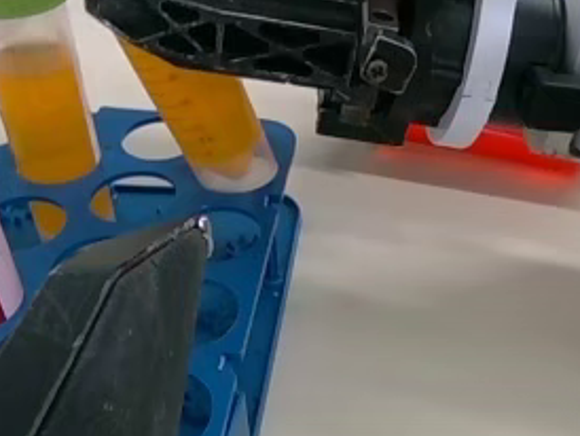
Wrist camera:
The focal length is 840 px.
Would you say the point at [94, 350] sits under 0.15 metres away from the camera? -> Yes.
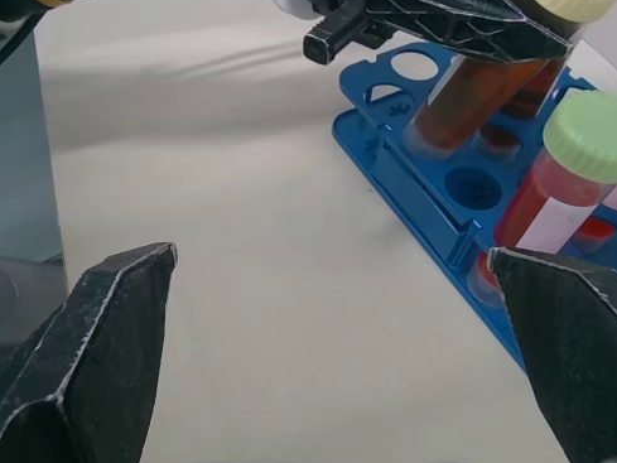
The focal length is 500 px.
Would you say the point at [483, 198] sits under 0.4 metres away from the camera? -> Yes.
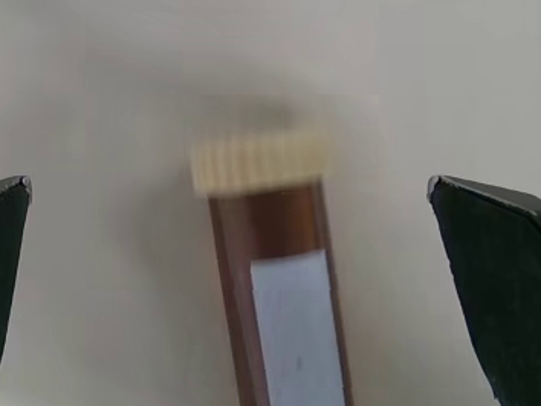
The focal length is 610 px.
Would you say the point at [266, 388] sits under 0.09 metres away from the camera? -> No.
